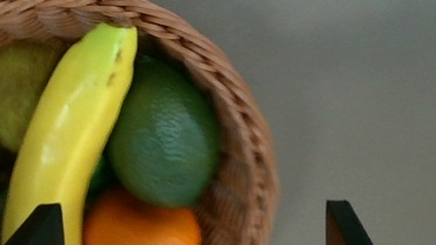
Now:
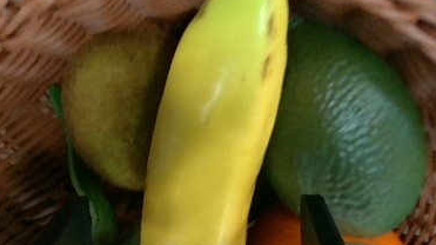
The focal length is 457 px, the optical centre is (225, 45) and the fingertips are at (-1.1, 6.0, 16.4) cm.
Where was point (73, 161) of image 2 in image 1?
out of view
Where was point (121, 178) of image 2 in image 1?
[9, 140]
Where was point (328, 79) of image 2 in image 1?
[156, 97]
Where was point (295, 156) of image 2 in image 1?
[126, 140]
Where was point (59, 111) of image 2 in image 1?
out of view
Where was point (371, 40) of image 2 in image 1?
[193, 80]
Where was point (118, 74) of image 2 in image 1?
[23, 69]
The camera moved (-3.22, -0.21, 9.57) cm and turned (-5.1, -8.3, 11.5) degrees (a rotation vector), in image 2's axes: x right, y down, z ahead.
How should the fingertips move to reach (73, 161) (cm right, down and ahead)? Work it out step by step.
Match in image 1: out of view, so can't triangulate
Depth by eye ≈ 18.8 cm
Right of the camera = (x − centre x) × depth / focal length = (73 − 225) × 18.8 / 457 = -6.3 cm
Down from the camera = (y − centre y) × depth / focal length = (161 − 45) × 18.8 / 457 = 4.8 cm
Offset = (right, down, depth) − fingertips = (-6.3, 4.8, 18.8) − (-1.1, 6.0, 16.4) = (-5.2, -1.2, 2.4) cm
Is that point where the fingertips would close? no
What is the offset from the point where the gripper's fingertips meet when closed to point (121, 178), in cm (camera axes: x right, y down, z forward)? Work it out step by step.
Match in image 1: (9, 140)
Lens distortion: small
With the camera's turn undone = (9, 140) rotated by (5.1, 8.3, -11.5) degrees = (105, 126)
Disparity in y = 126 − 178 = -52 px
Pixels from centre = 126 − 45 = 81 px
Depth = (focal length × move down − pixels from centre × move ahead) / disparity = (457 × (-0.21) − 81 × 9.57) / (-52) = (-95.97 − 775.17) / (-52) = -871.14 / (-52) = 16.8 cm
Right of the camera = (x − centre x) × depth / focal length = (121 − 225) × 16.8 / 457 = -3.8 cm
Down from the camera = (y − centre y) × depth / focal length = (178 − 45) × 16.8 / 457 = 4.9 cm
Offset = (right, down, depth) − fingertips = (-3.8, 4.9, 16.8) − (-1.1, 6.0, 16.4) = (-2.7, -1.1, 0.4) cm
Is that point where the fingertips would close? maybe
